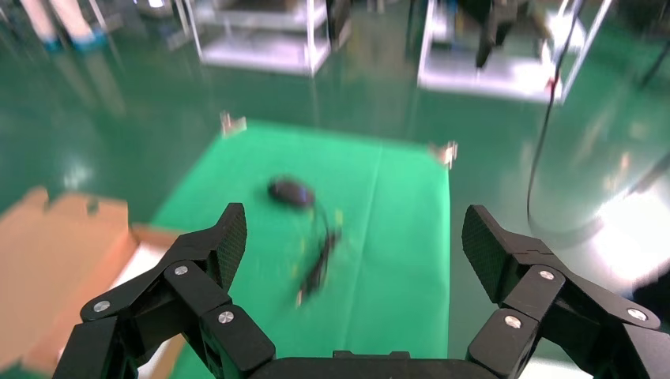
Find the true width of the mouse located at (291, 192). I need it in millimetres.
about 57 millimetres
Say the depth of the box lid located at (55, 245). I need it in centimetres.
about 60.8 centimetres
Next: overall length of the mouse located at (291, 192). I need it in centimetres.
about 10.1 centimetres
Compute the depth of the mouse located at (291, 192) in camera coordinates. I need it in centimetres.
about 68.9 centimetres
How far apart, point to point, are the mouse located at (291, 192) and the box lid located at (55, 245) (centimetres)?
about 43.0 centimetres
